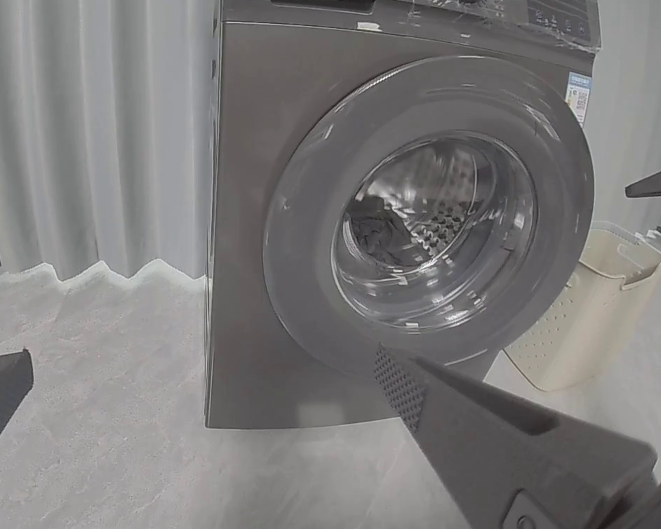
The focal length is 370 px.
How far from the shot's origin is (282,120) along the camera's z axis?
0.402 meters

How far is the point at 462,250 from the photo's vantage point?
67.1cm

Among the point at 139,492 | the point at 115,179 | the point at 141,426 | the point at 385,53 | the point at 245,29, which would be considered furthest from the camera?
the point at 115,179

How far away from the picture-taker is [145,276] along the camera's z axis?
104.5 centimetres

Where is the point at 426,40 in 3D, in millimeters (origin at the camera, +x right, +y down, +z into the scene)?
(133, -256, 402)

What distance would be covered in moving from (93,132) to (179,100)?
251 millimetres

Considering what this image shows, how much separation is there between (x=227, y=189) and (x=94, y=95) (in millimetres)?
610

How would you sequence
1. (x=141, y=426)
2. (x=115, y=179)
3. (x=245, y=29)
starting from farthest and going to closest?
(x=115, y=179)
(x=141, y=426)
(x=245, y=29)

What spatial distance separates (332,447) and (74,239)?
0.862 meters

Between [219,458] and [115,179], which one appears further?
[115,179]

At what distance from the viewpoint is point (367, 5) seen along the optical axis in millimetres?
357

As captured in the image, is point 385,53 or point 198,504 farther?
point 198,504

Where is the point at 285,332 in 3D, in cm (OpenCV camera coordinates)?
(-6.6, 10.6, 58.3)

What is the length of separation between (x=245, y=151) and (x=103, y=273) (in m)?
0.863

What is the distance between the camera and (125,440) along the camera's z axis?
0.621 meters

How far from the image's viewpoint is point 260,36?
0.342 m

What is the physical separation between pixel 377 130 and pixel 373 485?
0.628 meters

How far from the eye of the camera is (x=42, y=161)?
0.707 m

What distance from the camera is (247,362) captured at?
599 millimetres

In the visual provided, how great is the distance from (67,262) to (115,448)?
1.947ft

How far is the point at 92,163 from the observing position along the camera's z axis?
2.625 feet

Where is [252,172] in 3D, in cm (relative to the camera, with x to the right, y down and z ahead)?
(-9.1, -10.9, 42.7)
